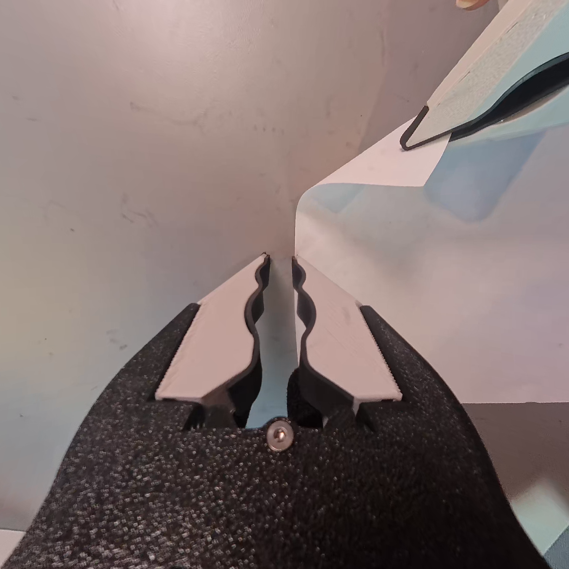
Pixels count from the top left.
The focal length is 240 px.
spatial distance the surface at (348, 229) to the surface at (356, 295) ... 4 cm
lens-to-surface at (123, 150) distance ... 14 cm
the surface at (468, 243) distance from lens ... 16 cm
the surface at (348, 229) z-depth ... 15 cm
estimated depth of the surface at (356, 295) ... 16 cm
the surface at (64, 380) / the surface at (468, 243) distance ... 29 cm
